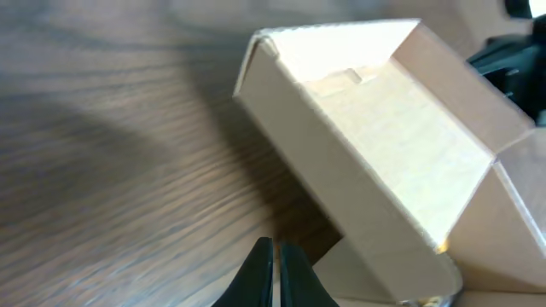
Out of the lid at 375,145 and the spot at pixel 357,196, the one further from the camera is the lid at 375,145.
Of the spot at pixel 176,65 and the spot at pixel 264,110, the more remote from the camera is the spot at pixel 176,65.
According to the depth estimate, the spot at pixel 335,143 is 12.5 cm from the camera.
